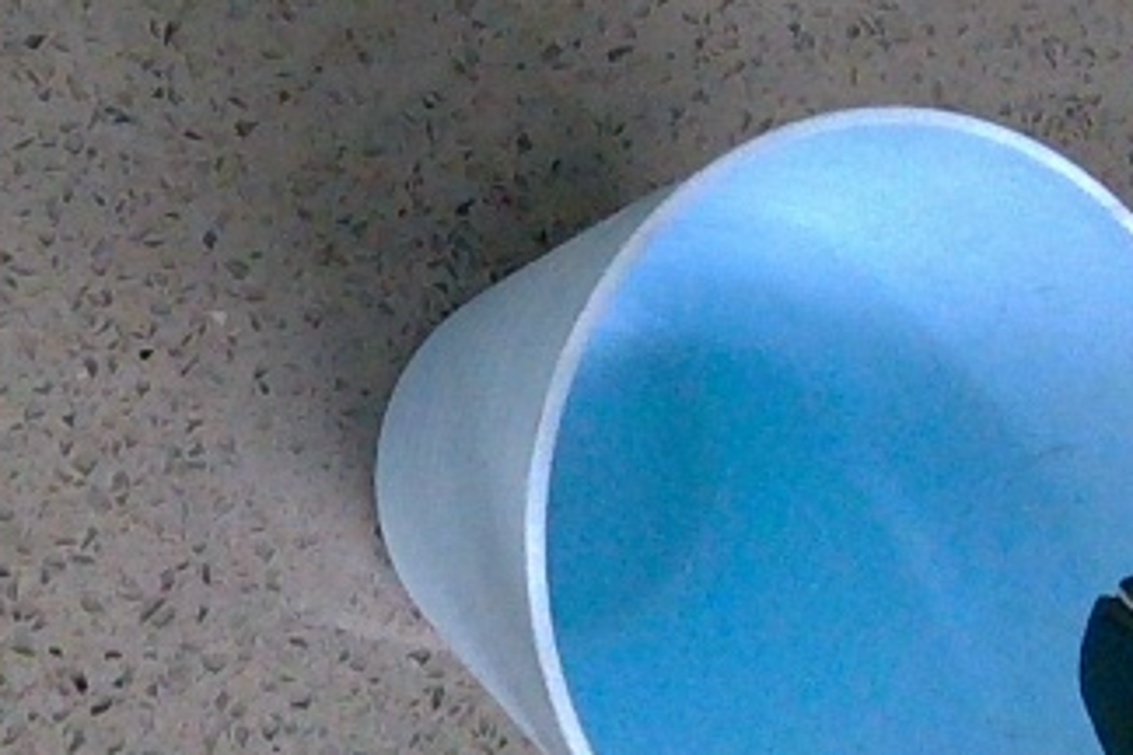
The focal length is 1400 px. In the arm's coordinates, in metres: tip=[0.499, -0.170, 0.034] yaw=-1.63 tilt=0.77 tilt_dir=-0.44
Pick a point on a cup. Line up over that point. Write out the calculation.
Cup: pixel (820, 602)
Where the gripper would land: (209, 596)
Error right in the image ≈ 0.069 m
Error up in the image ≈ 0.001 m
Image right, in the arm's axes = (cos(yaw), sin(yaw)) = (cos(-1.63), sin(-1.63)) = (-0.059, -0.998)
Image up, in the arm's axes = (-sin(yaw), cos(yaw)) = (0.998, -0.059)
Move = error right × image right + error up × image up = 0.069 × (-0.059, -0.998) + 0.001 × (0.998, -0.059) = (-0.003, -0.069) m
New position = tip + move = (0.499, -0.170) + (-0.003, -0.069) = (0.496, -0.239) m
Distance to move = √((-0.003)² + (-0.069)²) = 0.069 m
Lined up before moving (within 0.02 m)? 0.069 ≥ 0.02, so no
